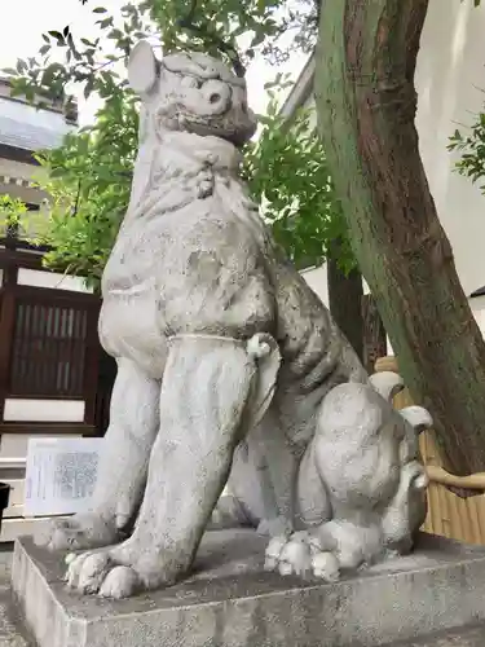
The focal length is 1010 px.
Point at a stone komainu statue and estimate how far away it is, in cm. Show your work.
Position in the image: (229, 373)
Endpoints: (144, 43), (268, 567)
Apparent span = √((268 − 144)² + (567 − 43)²) = 538 px
True span ≈ 102.0 cm
Depth = focal length × true span ÷ apparent span = 1010 × 102.0 ÷ 538 = 191.5 cm
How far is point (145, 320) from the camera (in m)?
1.878
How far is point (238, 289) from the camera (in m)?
1.850
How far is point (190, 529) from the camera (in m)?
1.754
